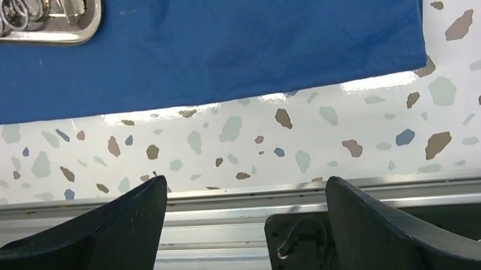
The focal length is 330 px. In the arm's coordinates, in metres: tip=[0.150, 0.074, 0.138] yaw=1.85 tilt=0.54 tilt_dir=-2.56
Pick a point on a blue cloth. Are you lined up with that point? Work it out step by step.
Blue cloth: at (210, 22)
Spot straight below the gripper: (276, 110)
Error right in the image ≈ -0.050 m
Error up in the image ≈ 0.070 m
Image right, in the arm's axes = (cos(yaw), sin(yaw)) = (cos(1.85), sin(1.85)) = (-0.276, 0.961)
Image up, in the arm's axes = (-sin(yaw), cos(yaw)) = (-0.961, -0.276)
Move = error right · image right + error up · image up = -0.050 · (-0.276, 0.961) + 0.070 · (-0.961, -0.276) = (-0.053, -0.067) m
New position = tip + move = (0.150, 0.074) + (-0.053, -0.067) = (0.097, 0.007) m
Distance to move = √((-0.053)² + (-0.067)²) = 0.085 m
Lined up (within 0.02 m)? 0.085 ≥ 0.02, so no
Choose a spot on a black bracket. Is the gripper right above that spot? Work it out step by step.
Black bracket: at (296, 236)
Spot straight below the gripper: (276, 110)
Error right in the image ≈ 0.023 m
Error up in the image ≈ -0.119 m
Image right, in the arm's axes = (cos(yaw), sin(yaw)) = (cos(1.85), sin(1.85)) = (-0.276, 0.961)
Image up, in the arm's axes = (-sin(yaw), cos(yaw)) = (-0.961, -0.276)
Move = error right · image right + error up · image up = 0.023 · (-0.276, 0.961) + (-0.119) · (-0.961, -0.276) = (0.108, 0.055) m
New position = tip + move = (0.150, 0.074) + (0.108, 0.055) = (0.258, 0.129) m
Distance to move = √(0.108² + 0.055²) = 0.121 m
Lined up (within 0.02 m)? 0.121 ≥ 0.02, so no
